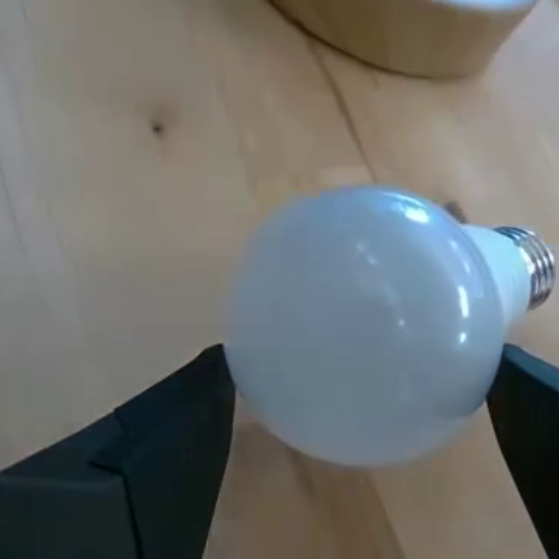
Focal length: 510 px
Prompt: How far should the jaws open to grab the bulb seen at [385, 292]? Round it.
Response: 5 cm.

